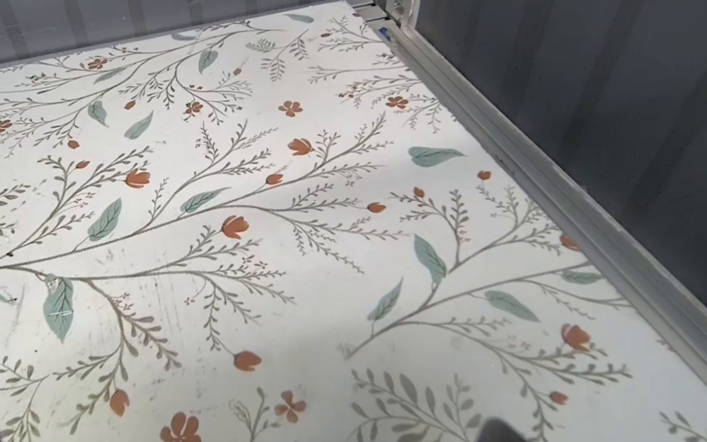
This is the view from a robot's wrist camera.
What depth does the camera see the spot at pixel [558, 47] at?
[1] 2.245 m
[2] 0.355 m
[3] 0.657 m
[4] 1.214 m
[2]
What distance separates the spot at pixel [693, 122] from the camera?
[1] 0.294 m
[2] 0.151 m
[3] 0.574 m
[1]
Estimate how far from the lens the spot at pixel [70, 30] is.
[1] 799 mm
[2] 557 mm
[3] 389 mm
[3]
